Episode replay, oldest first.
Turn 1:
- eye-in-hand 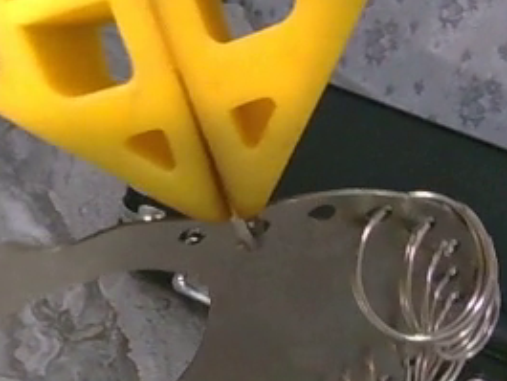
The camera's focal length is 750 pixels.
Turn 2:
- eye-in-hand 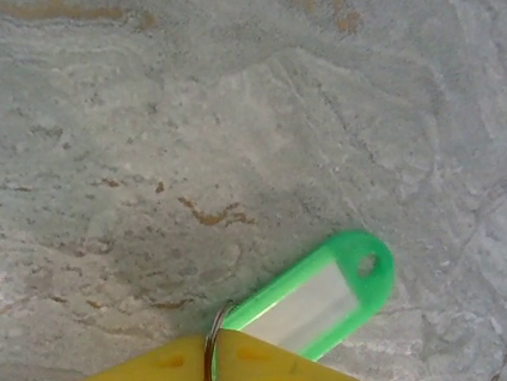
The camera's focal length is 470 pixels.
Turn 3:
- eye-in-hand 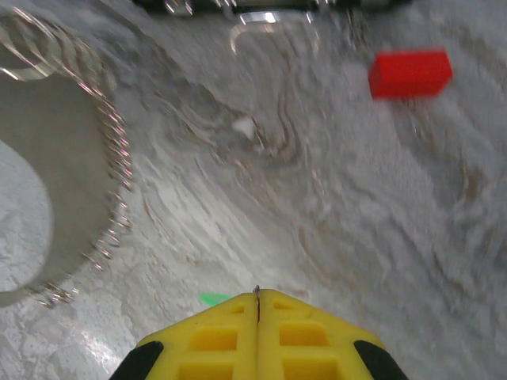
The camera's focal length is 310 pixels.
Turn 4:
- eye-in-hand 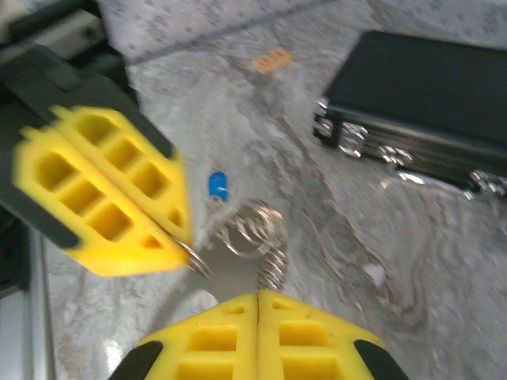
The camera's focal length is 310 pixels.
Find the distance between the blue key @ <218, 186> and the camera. approx. 14.5 inches
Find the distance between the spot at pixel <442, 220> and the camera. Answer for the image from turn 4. approx. 12.7 inches
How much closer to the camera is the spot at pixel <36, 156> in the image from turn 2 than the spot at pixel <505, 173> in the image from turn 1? 15.6 inches
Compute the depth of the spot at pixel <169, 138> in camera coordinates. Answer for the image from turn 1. approx. 3.4 inches
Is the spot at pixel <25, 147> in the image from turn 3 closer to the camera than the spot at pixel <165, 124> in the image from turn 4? yes
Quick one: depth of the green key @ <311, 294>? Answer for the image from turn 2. approx. 4.1 inches
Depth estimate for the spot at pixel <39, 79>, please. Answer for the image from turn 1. approx. 3.1 inches
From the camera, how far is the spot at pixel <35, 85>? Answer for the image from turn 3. approx. 12.3 inches
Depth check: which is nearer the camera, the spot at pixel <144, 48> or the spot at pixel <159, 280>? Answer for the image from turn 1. the spot at pixel <144, 48>
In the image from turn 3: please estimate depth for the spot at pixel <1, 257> approx. 10.0 inches
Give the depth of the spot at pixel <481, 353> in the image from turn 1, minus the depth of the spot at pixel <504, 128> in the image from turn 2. 9.6 inches
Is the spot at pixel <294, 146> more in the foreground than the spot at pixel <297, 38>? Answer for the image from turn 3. yes
